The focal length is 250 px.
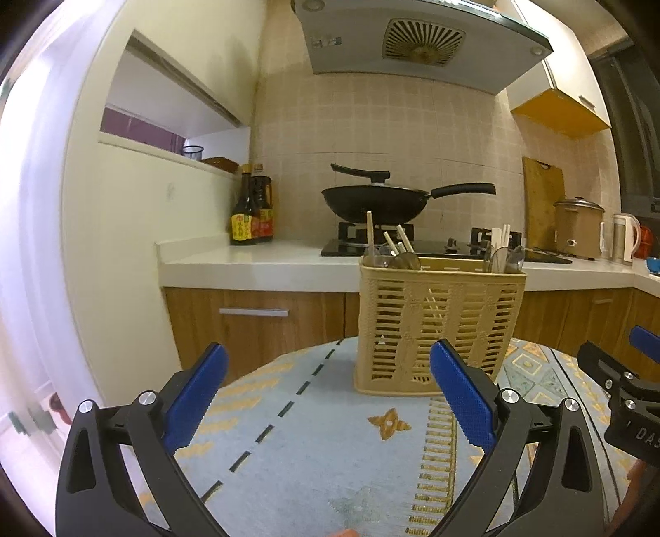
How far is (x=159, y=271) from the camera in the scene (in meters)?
0.46

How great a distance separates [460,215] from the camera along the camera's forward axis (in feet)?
3.19

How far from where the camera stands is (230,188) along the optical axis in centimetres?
82.1

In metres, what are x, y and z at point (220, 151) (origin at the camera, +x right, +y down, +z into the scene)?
(-0.480, -0.539, 0.949)

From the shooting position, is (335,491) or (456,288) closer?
(335,491)

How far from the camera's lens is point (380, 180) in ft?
2.32

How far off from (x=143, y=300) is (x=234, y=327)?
0.679ft

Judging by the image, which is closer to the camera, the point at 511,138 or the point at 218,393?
the point at 218,393

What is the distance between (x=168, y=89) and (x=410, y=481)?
953 mm

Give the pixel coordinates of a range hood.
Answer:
(412,41)

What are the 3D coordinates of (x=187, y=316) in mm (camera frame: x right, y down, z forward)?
(-314, 94, 491)

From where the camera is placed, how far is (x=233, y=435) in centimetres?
19.2

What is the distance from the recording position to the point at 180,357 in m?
0.52

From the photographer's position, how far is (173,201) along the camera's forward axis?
504mm

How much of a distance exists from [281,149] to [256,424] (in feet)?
3.35

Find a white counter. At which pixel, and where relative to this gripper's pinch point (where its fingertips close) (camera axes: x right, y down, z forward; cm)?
[247,264], offset (-15.0, -5.2, 31.6)

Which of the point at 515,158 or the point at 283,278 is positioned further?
the point at 515,158

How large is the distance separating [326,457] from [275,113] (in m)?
1.17

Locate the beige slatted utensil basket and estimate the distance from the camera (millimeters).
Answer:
(437, 326), 233 millimeters

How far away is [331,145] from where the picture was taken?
0.95 meters
